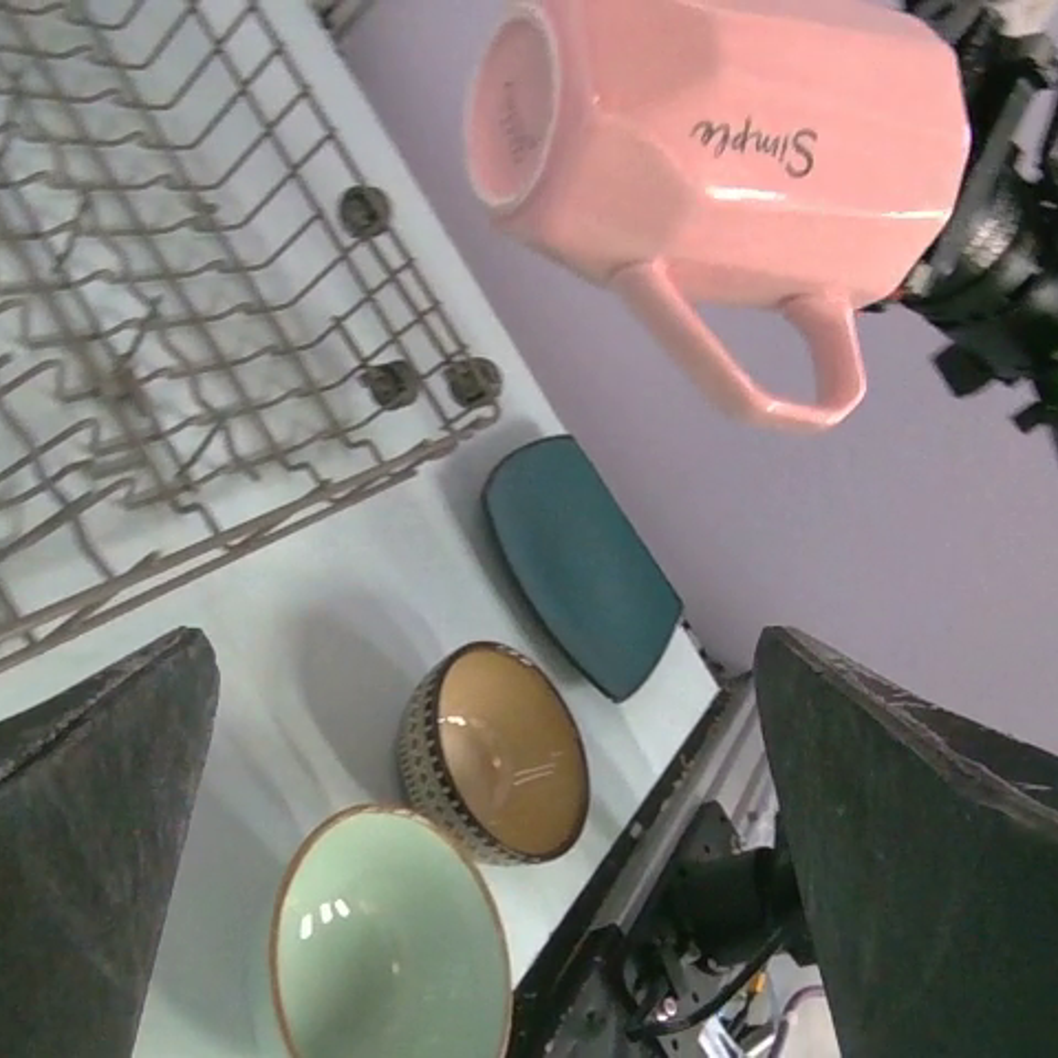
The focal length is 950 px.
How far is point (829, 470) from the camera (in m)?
0.792
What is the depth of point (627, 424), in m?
0.862
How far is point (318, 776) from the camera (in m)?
0.445
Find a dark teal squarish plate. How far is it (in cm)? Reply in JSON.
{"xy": [585, 571], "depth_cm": 69.2}
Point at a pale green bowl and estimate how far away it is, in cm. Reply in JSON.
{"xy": [384, 959], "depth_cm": 39.9}
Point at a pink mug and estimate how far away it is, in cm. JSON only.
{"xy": [721, 142], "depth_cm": 20.9}
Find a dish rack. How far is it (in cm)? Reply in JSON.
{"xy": [1, 329], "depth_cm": 42.4}
